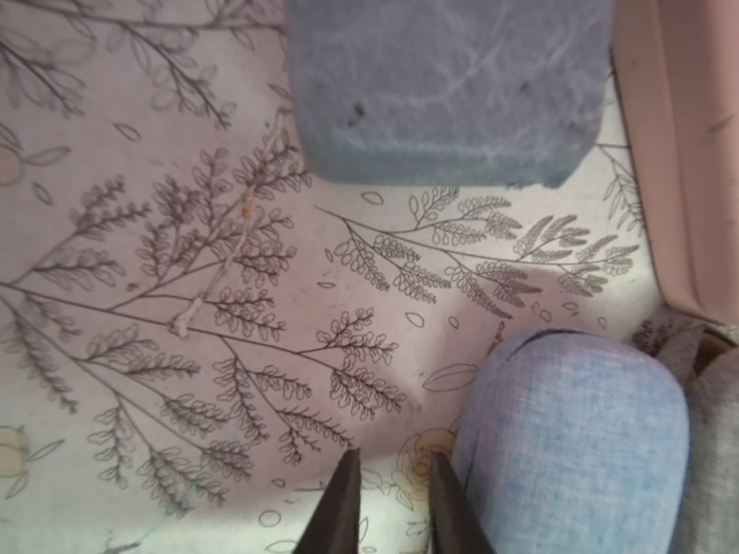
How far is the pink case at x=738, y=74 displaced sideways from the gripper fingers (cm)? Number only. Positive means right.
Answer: 8.2
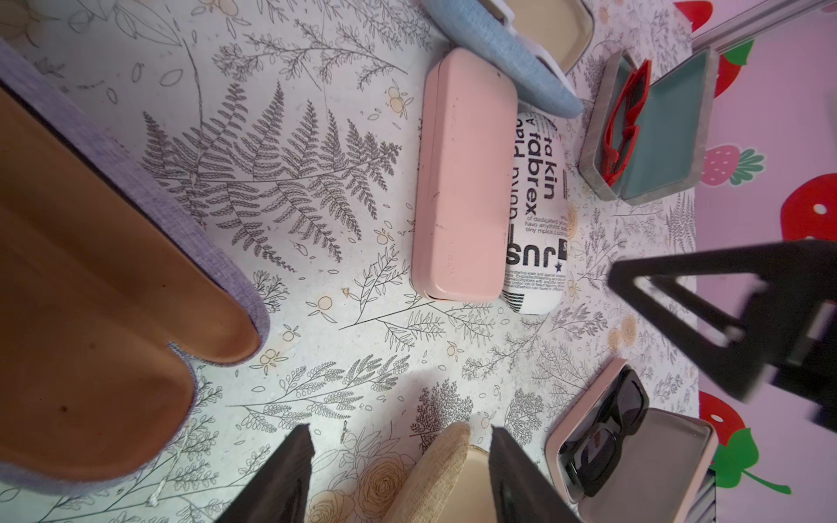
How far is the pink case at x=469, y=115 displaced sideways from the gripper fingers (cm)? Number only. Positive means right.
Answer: 4.2
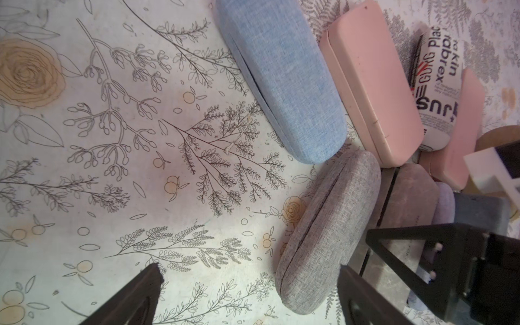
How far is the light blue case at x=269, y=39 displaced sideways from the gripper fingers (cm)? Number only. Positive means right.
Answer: 1.2
